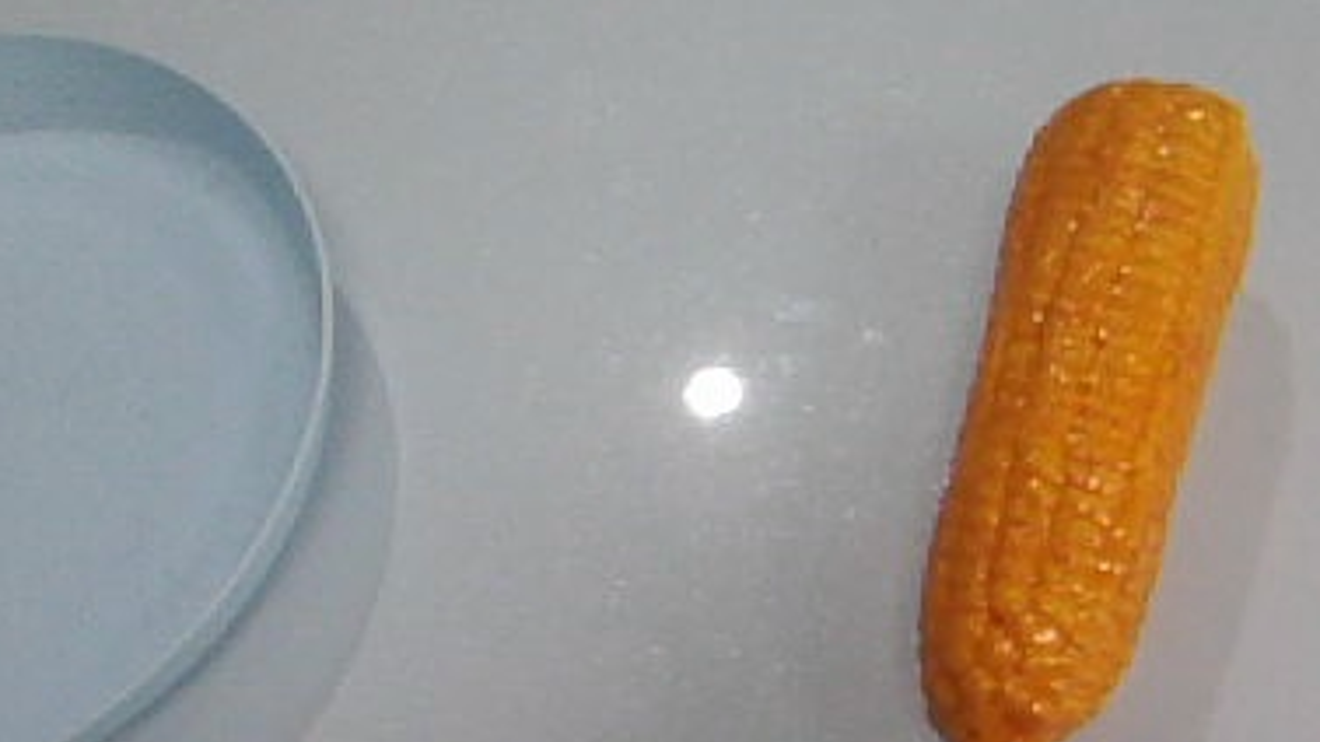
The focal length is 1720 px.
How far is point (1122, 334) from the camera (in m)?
0.295
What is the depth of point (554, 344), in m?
0.360
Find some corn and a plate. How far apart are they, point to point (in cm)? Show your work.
Corn: pixel (1132, 201), depth ≈ 30.3 cm
Plate: pixel (22, 348), depth ≈ 37.5 cm
Offset in the image plane ≈ 22.7 cm
Depth offset = 37.5 - 30.3 = 7.2 cm
Distance = sqrt(offset in the image plane^2 + depth offset^2) = sqrt(22.7^2 + 7.2^2) = 23.8 cm
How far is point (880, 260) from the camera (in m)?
0.359
